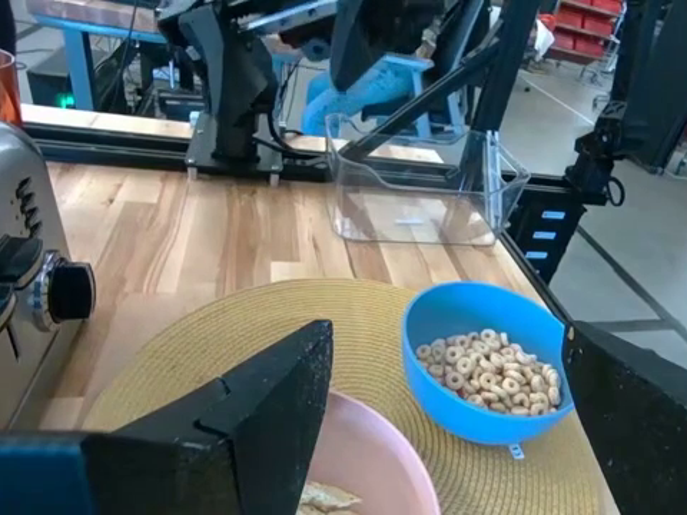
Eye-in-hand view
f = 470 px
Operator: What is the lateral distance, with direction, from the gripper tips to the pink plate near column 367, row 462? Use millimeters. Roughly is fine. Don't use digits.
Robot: Left: forty-three millimetres.
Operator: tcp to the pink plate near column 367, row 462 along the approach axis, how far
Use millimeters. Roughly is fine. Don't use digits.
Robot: One hundred sixty-three millimetres.
